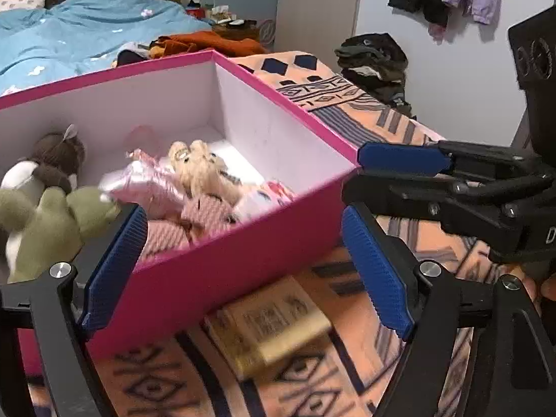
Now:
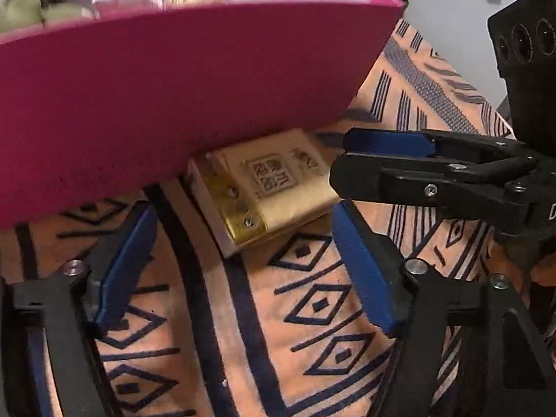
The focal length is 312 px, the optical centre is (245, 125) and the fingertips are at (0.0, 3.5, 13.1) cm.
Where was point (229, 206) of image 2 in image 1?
[237, 350]
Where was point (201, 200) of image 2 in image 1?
[218, 343]
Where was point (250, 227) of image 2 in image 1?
[253, 364]
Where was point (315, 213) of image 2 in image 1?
[305, 344]
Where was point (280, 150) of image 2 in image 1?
[275, 299]
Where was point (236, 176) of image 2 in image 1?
[240, 327]
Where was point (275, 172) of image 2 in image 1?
[272, 319]
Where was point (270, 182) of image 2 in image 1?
[268, 329]
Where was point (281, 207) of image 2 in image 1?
[277, 346]
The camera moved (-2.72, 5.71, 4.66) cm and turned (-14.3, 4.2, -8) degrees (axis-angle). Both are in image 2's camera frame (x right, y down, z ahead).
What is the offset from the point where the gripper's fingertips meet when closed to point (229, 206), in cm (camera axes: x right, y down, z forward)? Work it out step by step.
Same point in image 1: (237, 350)
Lens distortion: too large to triangulate
Depth by eye ≈ 13.9 cm
Right of the camera = (x − centre x) × depth / focal length = (229 − 245) × 13.9 / 312 = -0.7 cm
Down from the camera = (y − centre y) × depth / focal length = (206 − 125) × 13.9 / 312 = 3.6 cm
Offset = (right, down, depth) − fingertips = (-0.7, 3.6, 13.9) − (0.0, 3.5, 13.1) = (-0.7, 0.1, 0.8) cm
Between the fingers? maybe
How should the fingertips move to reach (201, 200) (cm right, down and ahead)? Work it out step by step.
Same point in image 1: (218, 343)
Lens distortion: too large to triangulate
Depth by eye ≈ 15.2 cm
Right of the camera ≈ -2.2 cm
Down from the camera ≈ 3.8 cm
Offset = (right, down, depth) − fingertips = (-2.2, 3.8, 15.2) − (0.0, 3.5, 13.1) = (-2.2, 0.3, 2.1) cm
Between the fingers? no
